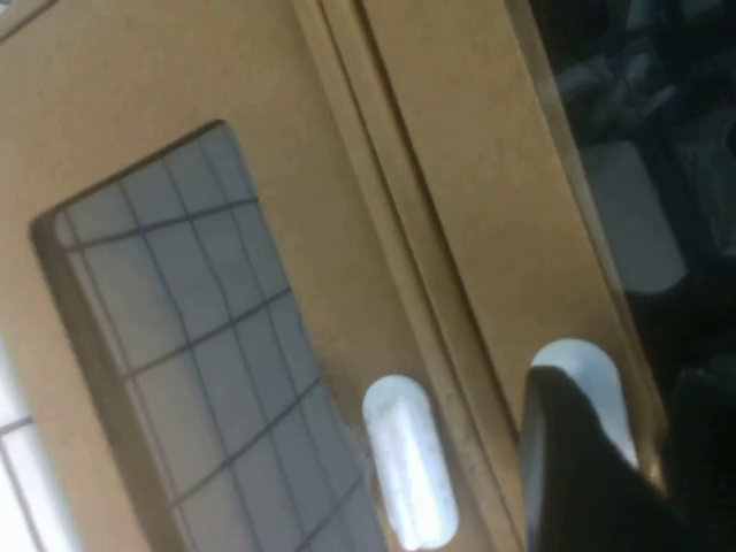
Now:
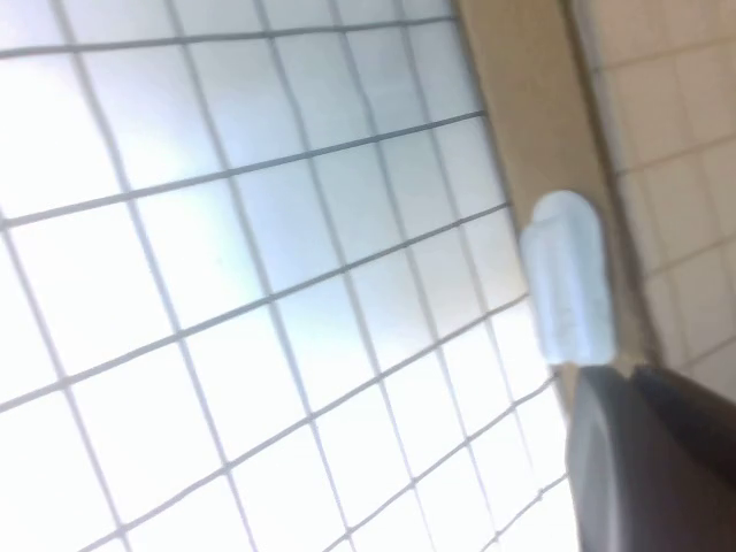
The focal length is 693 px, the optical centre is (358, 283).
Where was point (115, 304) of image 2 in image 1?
out of view
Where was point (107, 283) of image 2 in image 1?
out of view
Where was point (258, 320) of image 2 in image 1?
out of view
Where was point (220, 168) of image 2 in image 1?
out of view
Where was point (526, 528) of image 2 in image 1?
out of view
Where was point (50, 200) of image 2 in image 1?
out of view
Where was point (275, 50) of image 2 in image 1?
out of view
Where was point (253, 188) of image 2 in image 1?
out of view
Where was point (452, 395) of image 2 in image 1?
out of view
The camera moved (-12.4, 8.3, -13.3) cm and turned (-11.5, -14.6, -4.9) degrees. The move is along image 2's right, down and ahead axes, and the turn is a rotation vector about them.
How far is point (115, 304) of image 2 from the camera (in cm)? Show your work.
In image 1: out of view, so can't triangulate
Depth by eye ≈ 23.0 cm
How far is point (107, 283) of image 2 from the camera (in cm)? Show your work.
In image 1: out of view, so can't triangulate
Depth by eye ≈ 22.9 cm
